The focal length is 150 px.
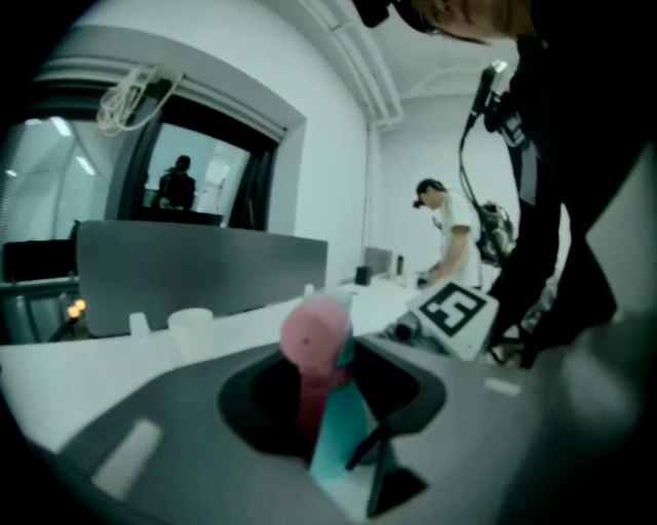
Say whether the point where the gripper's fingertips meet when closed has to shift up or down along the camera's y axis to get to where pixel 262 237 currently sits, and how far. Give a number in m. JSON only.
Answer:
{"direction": "up", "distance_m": 0.128}

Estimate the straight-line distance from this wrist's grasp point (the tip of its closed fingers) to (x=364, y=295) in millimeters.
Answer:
632

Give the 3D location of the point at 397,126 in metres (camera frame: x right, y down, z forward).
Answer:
(0.942, -1.910, 1.635)

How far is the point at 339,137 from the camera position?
1043 mm

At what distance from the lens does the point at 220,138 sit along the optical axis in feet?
2.275

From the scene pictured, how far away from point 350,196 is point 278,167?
675 mm

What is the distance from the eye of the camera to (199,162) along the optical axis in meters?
0.688

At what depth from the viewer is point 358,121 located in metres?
1.348

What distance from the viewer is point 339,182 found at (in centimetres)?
110.4

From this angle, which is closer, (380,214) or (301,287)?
(301,287)

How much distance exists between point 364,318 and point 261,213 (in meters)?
0.833

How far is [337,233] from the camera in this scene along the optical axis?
115.0cm

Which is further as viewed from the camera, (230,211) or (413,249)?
(413,249)

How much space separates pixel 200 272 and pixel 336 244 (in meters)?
0.938

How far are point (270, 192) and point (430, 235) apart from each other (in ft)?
5.578

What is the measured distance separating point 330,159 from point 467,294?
1.148m

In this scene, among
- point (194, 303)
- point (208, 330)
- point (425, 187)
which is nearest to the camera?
point (208, 330)

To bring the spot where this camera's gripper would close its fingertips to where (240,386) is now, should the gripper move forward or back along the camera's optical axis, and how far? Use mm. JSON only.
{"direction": "back", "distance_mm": 62}

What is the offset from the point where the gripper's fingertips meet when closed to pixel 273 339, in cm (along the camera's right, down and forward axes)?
(-13.4, 11.9, 20.3)

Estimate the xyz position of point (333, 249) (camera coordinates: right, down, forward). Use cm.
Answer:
(2.1, -9.7, 112.2)

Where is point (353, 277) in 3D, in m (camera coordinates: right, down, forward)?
(0.235, 0.146, 1.534)

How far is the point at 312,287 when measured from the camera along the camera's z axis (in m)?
0.633

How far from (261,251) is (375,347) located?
425mm

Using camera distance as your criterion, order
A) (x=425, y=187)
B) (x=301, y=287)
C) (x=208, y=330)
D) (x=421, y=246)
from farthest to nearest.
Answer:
(x=421, y=246), (x=425, y=187), (x=301, y=287), (x=208, y=330)

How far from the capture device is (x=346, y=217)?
126.5 cm

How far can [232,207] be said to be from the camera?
95.6 cm

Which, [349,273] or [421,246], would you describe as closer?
[349,273]
